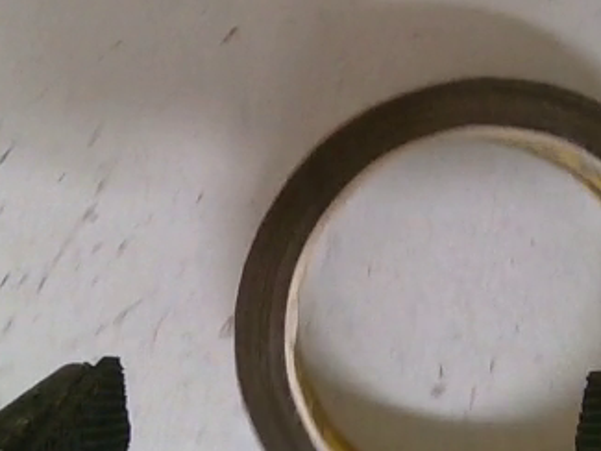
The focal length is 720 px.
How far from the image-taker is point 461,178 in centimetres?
15.8

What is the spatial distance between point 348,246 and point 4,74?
0.278 ft

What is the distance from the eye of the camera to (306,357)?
0.162 m

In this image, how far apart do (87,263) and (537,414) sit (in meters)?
0.105

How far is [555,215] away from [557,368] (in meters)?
0.034

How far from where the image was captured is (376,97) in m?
0.158

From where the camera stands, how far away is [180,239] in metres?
0.162

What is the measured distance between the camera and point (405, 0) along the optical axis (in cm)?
15.7

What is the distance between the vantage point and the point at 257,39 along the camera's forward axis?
6.25 inches

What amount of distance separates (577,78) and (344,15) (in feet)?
0.179

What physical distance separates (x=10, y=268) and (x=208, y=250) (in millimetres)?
43

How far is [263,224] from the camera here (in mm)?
143

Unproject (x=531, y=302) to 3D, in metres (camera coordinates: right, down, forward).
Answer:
(0.052, 0.017, 0.159)

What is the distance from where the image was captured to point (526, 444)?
16.1 centimetres

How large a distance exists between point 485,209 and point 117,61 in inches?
3.46

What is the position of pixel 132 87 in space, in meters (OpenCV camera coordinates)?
(-0.037, -0.031, 0.160)

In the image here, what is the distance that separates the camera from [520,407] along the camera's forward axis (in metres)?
0.161

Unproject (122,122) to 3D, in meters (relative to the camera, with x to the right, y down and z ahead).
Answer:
(-0.039, -0.023, 0.161)
